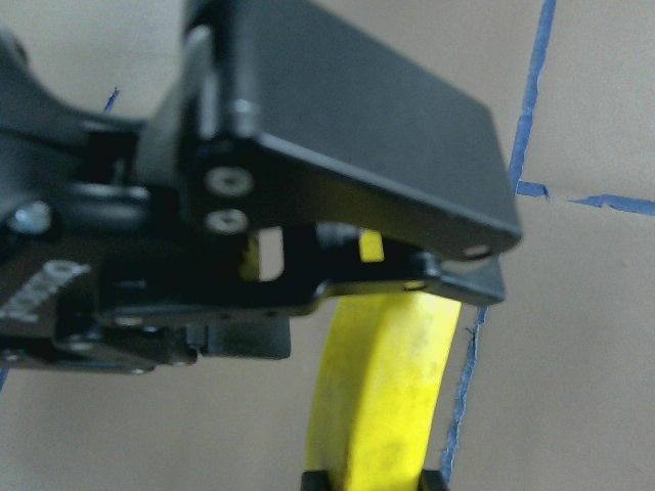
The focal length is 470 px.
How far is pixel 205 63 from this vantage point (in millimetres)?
70

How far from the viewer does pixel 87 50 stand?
51.7 cm

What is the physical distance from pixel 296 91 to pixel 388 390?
0.265ft

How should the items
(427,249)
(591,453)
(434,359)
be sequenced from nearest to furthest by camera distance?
(427,249) → (434,359) → (591,453)

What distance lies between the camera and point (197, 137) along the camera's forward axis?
66 mm

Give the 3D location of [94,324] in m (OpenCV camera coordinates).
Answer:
(-0.057, 0.020, 0.114)

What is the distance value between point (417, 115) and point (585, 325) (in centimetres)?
27.9

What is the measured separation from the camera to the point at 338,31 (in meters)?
0.082

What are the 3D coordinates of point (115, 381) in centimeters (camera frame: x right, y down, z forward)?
(-18.2, 11.7, 40.2)

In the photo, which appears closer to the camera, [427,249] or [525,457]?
[427,249]

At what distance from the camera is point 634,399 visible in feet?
0.957

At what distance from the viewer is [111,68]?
0.499 m

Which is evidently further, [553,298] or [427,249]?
[553,298]

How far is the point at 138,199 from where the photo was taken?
9.3 centimetres

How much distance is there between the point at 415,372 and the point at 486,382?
0.725ft

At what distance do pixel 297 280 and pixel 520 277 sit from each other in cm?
26.4

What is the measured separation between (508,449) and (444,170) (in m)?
0.278

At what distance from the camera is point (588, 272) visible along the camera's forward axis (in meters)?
0.317

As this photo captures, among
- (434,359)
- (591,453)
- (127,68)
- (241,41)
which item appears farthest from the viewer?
(127,68)

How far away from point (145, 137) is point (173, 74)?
0.423 meters

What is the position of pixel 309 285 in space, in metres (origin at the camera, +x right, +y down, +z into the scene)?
(-0.004, 0.009, 0.106)

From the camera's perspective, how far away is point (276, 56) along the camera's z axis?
7.1 centimetres
